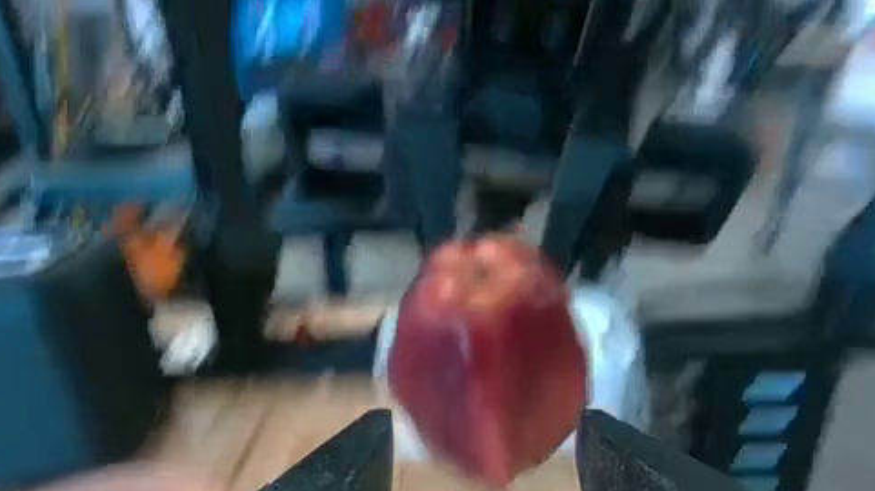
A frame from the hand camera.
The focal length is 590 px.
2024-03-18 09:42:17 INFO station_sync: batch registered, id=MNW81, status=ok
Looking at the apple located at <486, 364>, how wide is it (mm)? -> About 54 millimetres across.
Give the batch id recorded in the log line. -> The batch id is MNW81.
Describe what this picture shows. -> A reddish fruit-like object is held up close between two dark gripper fingers, with a cluttered, motion-blurred room behind it.
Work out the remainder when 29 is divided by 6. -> The remainder is 5.
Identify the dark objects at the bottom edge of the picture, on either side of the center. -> They are the fingers of a gripper.
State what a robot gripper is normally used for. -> It is normally used for grasping and holding objects.
